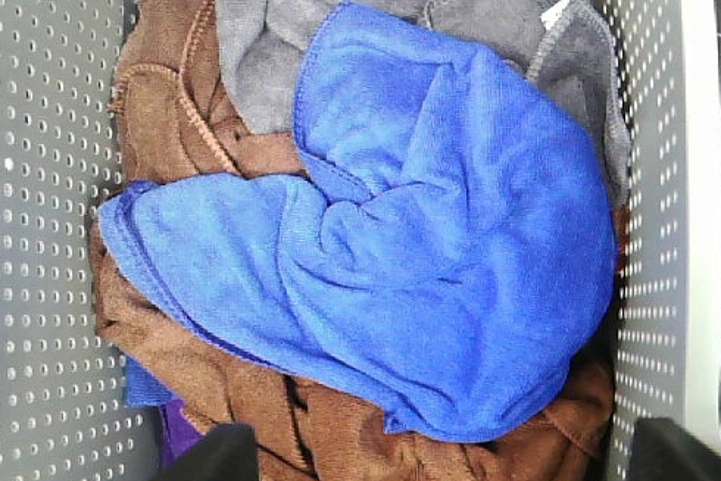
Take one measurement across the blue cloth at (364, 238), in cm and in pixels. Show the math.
Actual span ≈ 17.3 cm
Edge pixels: (288, 372), (477, 45)
Span in the image = √((477 - 288)² + (372 - 45)²) = 378 px
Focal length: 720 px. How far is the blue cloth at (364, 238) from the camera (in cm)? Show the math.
Depth = focal length · actual span / span in the image = 720 · 17.3 / 378 = 33.0 cm
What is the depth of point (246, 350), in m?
0.34
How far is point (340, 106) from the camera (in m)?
0.33
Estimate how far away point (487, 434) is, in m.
0.34
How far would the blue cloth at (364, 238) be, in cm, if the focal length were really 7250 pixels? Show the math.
Depth = focal length · actual span / span in the image = 7250 · 17.3 / 378 = 331.8 cm
